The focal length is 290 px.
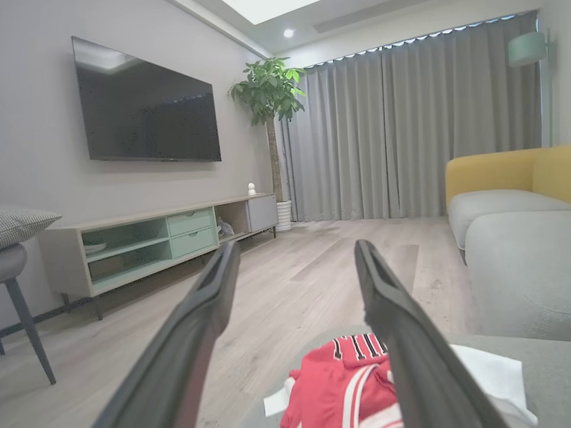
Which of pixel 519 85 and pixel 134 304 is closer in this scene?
pixel 134 304

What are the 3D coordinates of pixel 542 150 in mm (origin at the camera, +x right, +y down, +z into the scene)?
(2048, -510, 2212)

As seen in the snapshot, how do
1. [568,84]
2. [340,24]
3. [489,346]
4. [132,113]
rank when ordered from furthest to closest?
[340,24]
[568,84]
[132,113]
[489,346]

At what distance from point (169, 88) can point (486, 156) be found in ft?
9.22

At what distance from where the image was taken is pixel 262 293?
1.69m

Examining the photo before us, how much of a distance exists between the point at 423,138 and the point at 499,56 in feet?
3.62

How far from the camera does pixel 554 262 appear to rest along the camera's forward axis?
26.74 inches

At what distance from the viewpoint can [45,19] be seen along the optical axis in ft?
5.51

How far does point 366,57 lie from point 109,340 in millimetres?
3879

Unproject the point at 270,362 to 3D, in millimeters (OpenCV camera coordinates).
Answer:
(-55, 541, 1033)

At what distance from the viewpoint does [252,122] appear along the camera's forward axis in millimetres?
3568

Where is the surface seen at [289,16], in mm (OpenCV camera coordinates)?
(50, -2163, 3226)

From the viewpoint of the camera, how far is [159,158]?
2246 mm

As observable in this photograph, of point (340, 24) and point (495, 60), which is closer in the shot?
point (495, 60)

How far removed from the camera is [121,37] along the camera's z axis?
6.946 feet

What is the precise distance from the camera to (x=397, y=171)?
364.7cm

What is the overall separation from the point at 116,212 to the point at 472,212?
7.582 ft

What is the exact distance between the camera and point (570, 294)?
0.54 meters

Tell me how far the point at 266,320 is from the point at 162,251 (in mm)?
1058

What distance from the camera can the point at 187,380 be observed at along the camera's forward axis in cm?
6.3

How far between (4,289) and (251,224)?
1795 mm

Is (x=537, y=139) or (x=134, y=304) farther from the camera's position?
(x=537, y=139)

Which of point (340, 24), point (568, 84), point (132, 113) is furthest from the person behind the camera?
point (340, 24)
